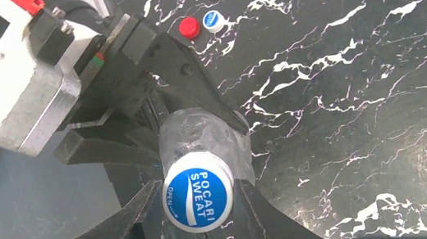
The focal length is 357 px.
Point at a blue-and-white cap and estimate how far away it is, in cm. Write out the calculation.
Pixel: (197, 191)
Edge pixels: (195, 233), (201, 152)
Size in the image = sqrt((201 - 195)^2 + (233 - 152)^2) = 81 px
Real size ≈ 3.3 cm
Distance = focal length * real size / size in the image = 357 * 3.3 / 81 = 14.5 cm
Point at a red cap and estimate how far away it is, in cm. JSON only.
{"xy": [189, 27], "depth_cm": 56.0}
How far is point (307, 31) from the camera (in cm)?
48.1
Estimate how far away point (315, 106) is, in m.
0.464
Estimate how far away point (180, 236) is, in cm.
53.5
